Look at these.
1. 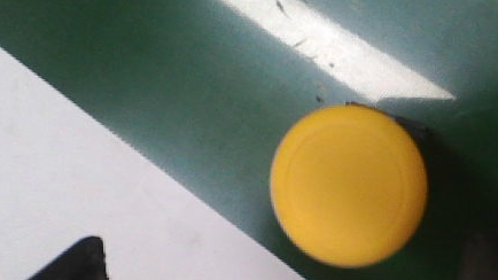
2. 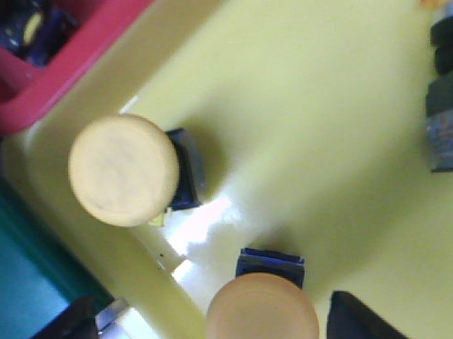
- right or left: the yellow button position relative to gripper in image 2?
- Left
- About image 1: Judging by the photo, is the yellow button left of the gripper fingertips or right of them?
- Right
